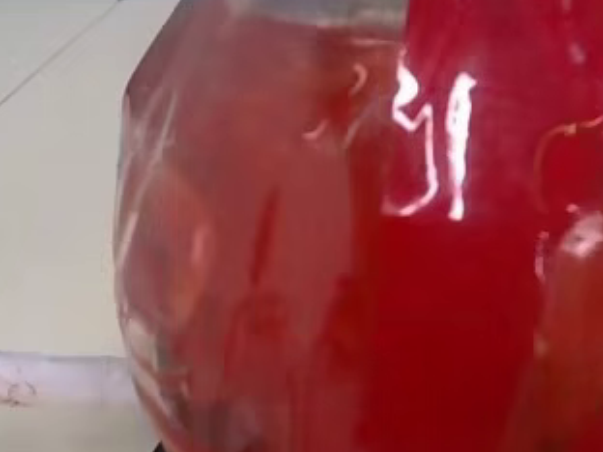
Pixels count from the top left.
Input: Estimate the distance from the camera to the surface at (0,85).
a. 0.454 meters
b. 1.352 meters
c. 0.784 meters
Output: a
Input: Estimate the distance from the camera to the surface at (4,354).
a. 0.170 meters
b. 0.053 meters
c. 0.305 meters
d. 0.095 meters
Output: a
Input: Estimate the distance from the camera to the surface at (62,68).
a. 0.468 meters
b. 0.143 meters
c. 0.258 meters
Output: a
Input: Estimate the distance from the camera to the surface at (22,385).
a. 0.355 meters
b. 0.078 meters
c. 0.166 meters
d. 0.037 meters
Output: c
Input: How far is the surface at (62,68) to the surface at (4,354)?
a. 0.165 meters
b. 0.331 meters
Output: b
